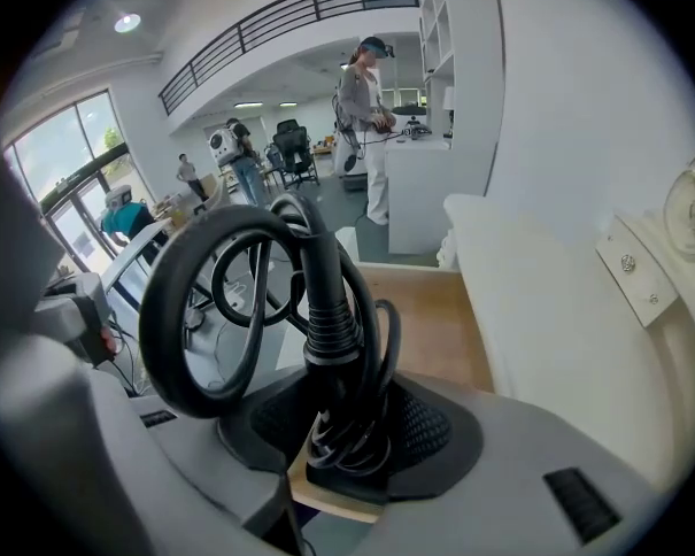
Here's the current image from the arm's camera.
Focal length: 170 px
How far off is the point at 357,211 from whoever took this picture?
1.852 meters.
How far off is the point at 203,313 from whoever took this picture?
1.262 meters.
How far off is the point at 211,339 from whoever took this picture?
1.086 meters.
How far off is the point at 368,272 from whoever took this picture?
0.284 meters.
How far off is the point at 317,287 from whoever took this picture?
0.072 meters.
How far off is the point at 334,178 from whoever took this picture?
2.791 meters.
